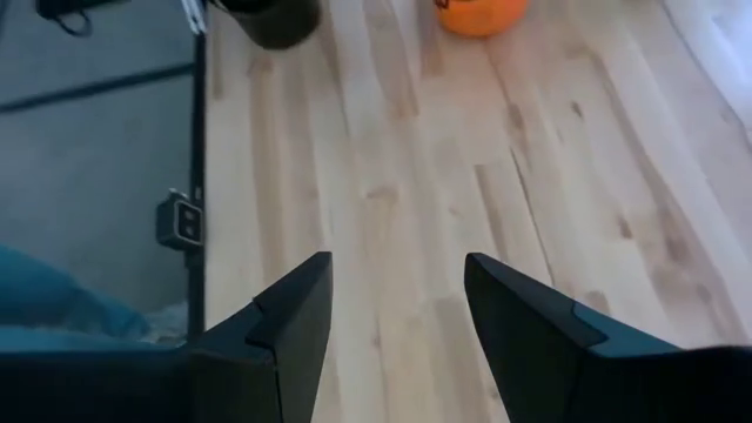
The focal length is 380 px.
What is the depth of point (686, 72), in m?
0.422
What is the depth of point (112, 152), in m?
1.443
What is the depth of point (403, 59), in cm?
48.8
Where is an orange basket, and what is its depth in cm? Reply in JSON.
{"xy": [476, 18], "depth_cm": 44.0}
